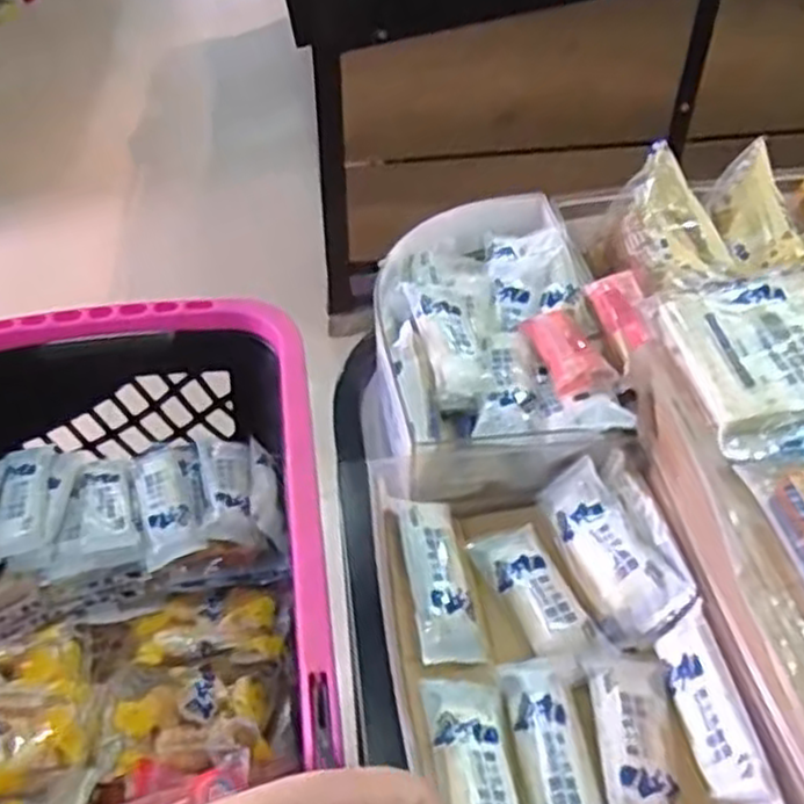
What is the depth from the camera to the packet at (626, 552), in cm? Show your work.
Opposite edges: (573, 464), (663, 634)
Real size across the view: about 13.1 cm
Size in pixels = sqrt((663 - 573)^2 + (634 - 464)^2) = 192 px
Focal length: about 870 px
Depth = focal length * real size / size in pixels = 870 * 13.1 / 192 = 59.4 cm
